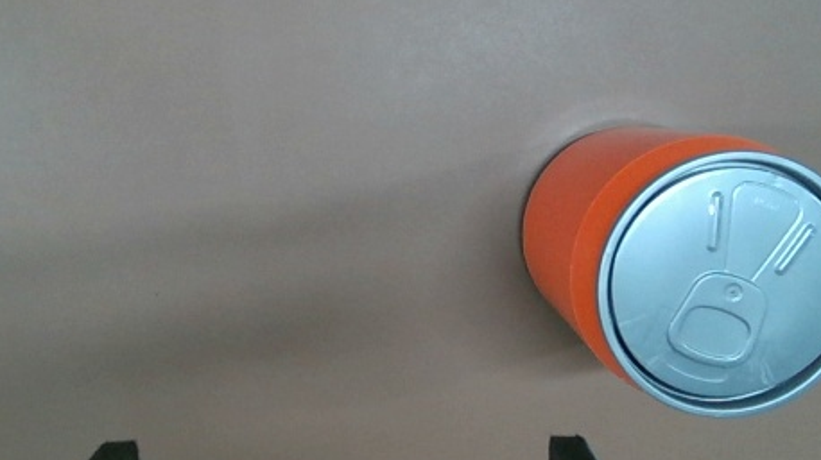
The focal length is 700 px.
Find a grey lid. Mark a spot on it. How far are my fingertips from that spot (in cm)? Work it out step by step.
Where the fingertips would meet: at (346, 448), depth ≈ 16.4 cm
Grey lid: at (735, 265), depth ≈ 41.5 cm
Forward = object depth - fingertip depth = 41.5 - 16.4 = 25.1 cm
Right of the fingertips ≈ 21.8 cm
Down from the fingertips ≈ -1.8 cm
Distance = √(forward² + right² + down²) = √(25.1² + 21.8² + (-1.8)²) = 33.3 cm
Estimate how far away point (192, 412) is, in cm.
64.7
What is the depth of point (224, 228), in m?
0.623
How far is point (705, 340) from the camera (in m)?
0.424
